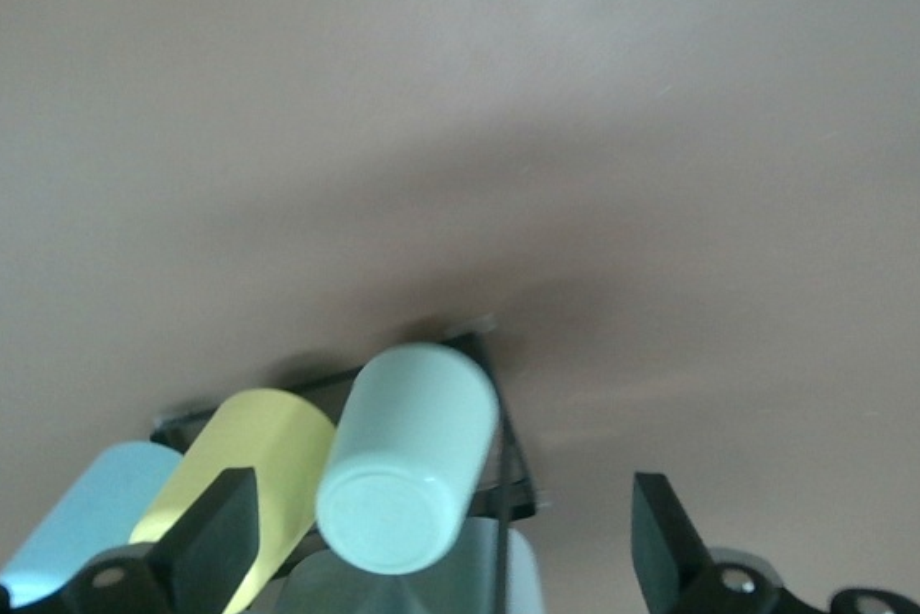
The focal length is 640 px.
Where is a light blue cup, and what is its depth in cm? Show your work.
Location: (420, 412)
Edges: (369, 569), (443, 348)
Span in the image = sqrt((443 - 369)**2 + (569 - 348)**2) = 233 px
True span ~ 10.4 cm
Depth = focal length * true span / span in the image = 640 * 10.4 / 233 = 28.6 cm
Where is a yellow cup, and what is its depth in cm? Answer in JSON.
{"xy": [270, 432], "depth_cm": 29.8}
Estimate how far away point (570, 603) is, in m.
0.450
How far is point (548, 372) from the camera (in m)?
0.402
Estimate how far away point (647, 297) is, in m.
0.388
